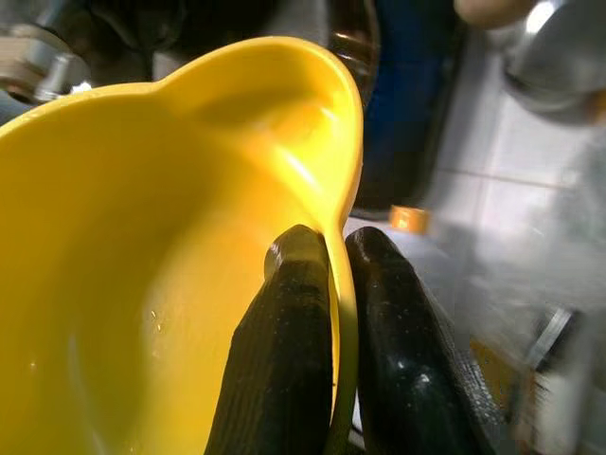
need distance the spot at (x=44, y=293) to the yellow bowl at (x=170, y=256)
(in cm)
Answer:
4.0 cm.
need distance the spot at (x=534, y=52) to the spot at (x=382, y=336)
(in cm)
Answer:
40.9 cm.
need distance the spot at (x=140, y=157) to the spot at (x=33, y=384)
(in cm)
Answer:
7.8 cm.
